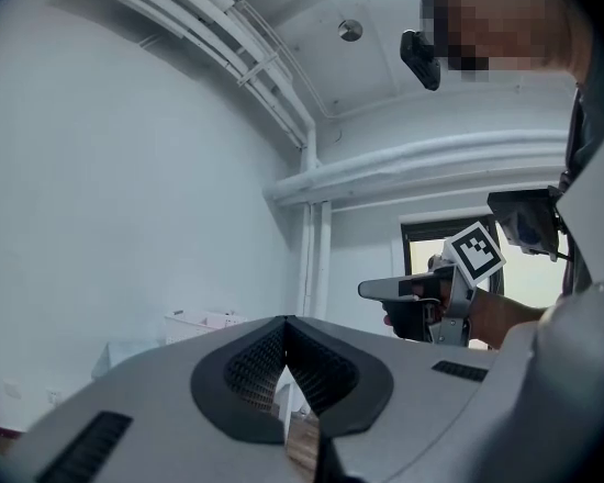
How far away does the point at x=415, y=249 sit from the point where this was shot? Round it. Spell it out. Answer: One hundred forty-seven centimetres
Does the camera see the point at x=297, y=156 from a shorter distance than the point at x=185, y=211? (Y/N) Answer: N
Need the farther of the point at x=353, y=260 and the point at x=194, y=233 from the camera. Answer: The point at x=353, y=260
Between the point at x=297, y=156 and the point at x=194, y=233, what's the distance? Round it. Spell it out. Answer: One hundred eighty-three centimetres
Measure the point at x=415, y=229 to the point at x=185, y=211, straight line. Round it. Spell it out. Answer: One hundred ninety centimetres
